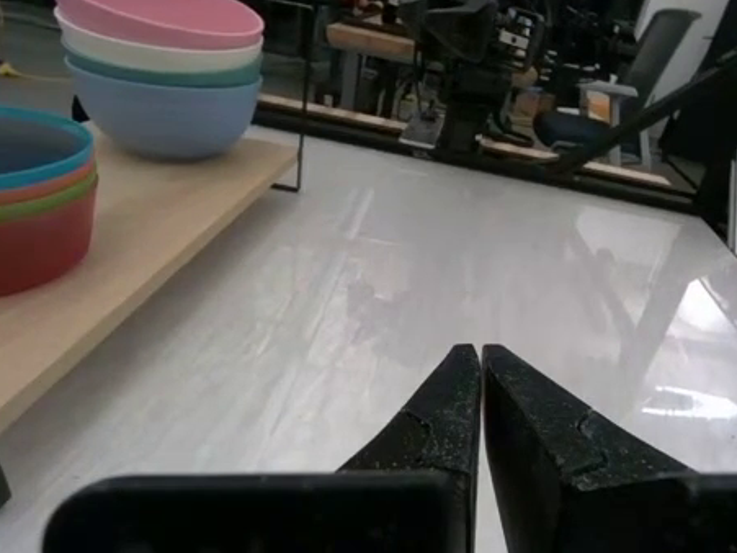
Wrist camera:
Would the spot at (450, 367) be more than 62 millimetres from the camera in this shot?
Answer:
Yes
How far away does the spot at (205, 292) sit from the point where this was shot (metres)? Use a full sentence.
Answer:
The estimated depth of the spot at (205, 292) from the camera is 0.396 metres.
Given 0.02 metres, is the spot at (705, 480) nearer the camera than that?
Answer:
No
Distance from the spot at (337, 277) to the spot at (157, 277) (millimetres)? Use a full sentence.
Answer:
The vector from the spot at (157, 277) to the spot at (337, 277) has a length of 146 millimetres.
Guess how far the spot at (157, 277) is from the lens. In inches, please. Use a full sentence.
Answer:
The estimated depth of the spot at (157, 277) from the camera is 13.0 inches.
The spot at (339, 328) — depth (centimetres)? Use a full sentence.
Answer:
Measured from the camera, the spot at (339, 328) is 37.9 centimetres away.
